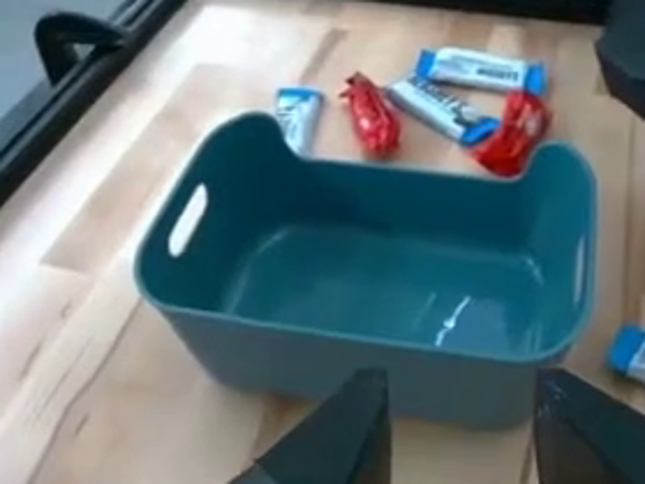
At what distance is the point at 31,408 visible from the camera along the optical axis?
0.393 meters

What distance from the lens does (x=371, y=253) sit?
1.430ft

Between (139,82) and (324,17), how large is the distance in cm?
16.2

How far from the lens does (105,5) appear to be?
2470 mm

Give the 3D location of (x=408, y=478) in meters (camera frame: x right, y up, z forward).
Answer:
(0.040, -0.110, 0.342)

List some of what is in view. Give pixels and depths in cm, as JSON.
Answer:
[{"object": "teal-blue basket", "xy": [377, 286], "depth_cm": 42.0}]

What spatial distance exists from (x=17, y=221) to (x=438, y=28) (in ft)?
1.143

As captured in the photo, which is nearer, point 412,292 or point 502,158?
point 412,292

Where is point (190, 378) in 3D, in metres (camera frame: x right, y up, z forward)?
(-0.068, -0.071, 0.396)

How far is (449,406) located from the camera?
33.6cm

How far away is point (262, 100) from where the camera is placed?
1.847 ft

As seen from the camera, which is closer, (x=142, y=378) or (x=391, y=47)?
(x=142, y=378)

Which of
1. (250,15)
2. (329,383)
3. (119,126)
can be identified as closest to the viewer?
(329,383)

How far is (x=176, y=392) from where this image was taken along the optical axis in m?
0.390

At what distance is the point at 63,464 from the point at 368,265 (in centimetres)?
18.8

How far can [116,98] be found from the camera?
582 mm

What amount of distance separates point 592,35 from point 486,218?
25.8 cm

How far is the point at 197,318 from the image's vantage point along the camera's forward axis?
0.323m
